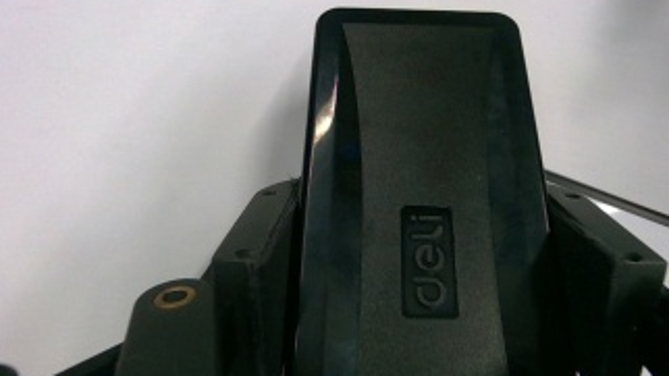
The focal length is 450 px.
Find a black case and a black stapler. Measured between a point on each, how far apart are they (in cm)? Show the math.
Black case: pixel (424, 239), depth ~ 7.8 cm
Black stapler: pixel (418, 198), depth ~ 8.1 cm
Gap across the image ~ 0.7 cm
Depth gap = 8.1 - 7.8 = 0.3 cm
Distance = sqrt(gap across the image**2 + depth gap**2) = sqrt(0.7**2 + 0.3**2) = 0.8 cm
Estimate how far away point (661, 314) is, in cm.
6.4
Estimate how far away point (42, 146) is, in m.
0.135
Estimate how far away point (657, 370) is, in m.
0.063
